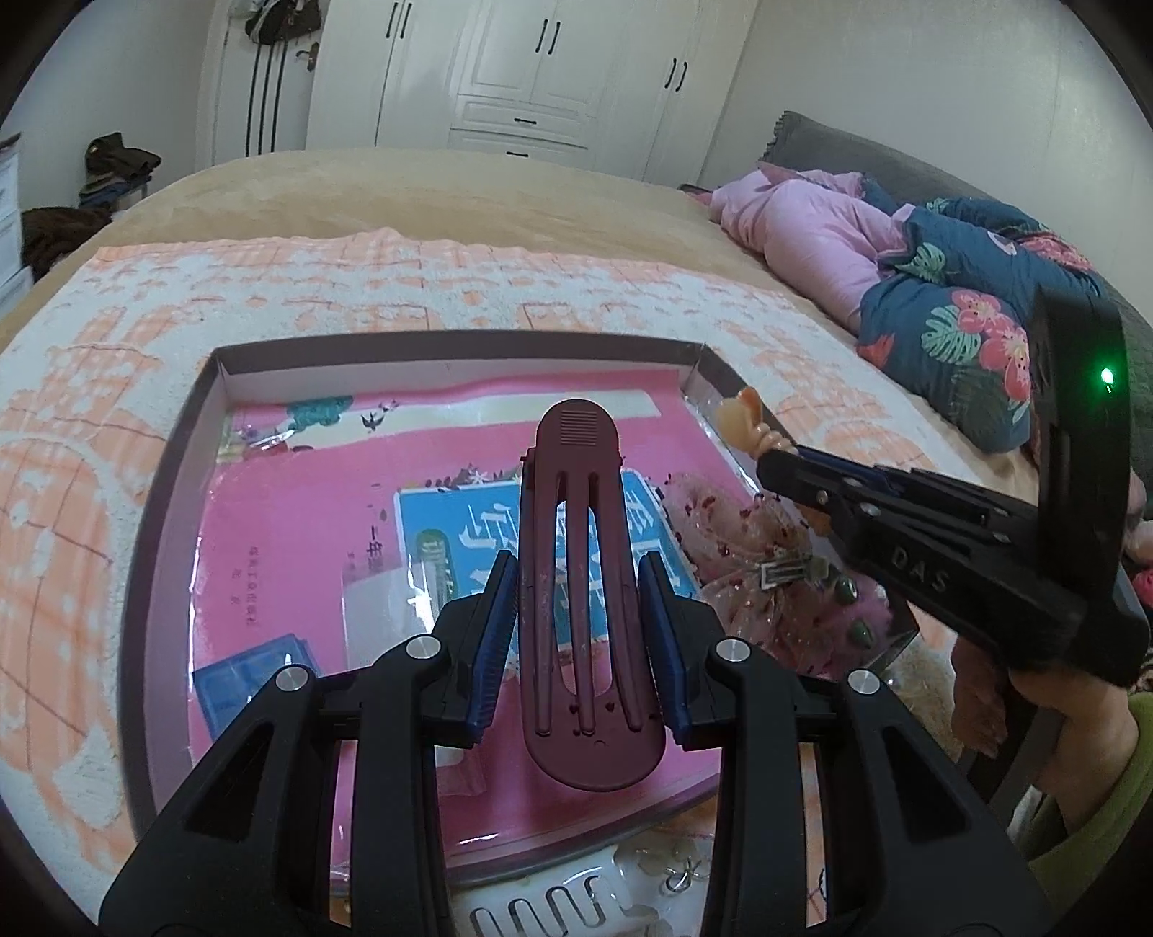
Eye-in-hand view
Q1. If the robot picked up the charm and carried it to the long maroon hair clip, would that object end up farther from the camera or closer to it than where it started?
A1. closer

Q2. Which direction, right or left, would a robot push the charm to get it to the shallow brown-rimmed box at pixel (462, 347)?
A2. left

Q3. In the picture, would the long maroon hair clip be moved right or left to get to the pink plastic-wrapped book?
A3. left

Q4. does moving the shallow brown-rimmed box at pixel (462, 347) to the long maroon hair clip mean bringing it closer to the camera or farther from the camera?
A4. closer

Q5. Assess: is the long maroon hair clip narrow enough for a finger spread of 10 mm? (yes/no)
A5. No

Q6. The direction from the pink plastic-wrapped book to the shallow brown-rimmed box at pixel (462, 347) in the image: down or up?
A6. up

